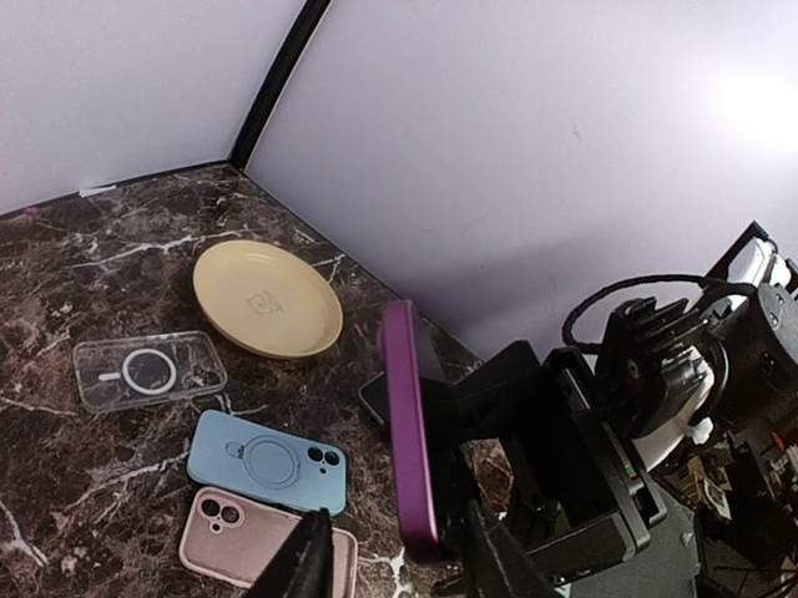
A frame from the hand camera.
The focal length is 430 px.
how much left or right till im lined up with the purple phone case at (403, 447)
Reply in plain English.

That's 0.1 cm to the right.

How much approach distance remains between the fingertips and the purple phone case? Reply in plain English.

I'd say 1.9 cm.

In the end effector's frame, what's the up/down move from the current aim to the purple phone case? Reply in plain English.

1.0 cm up in the wrist view.

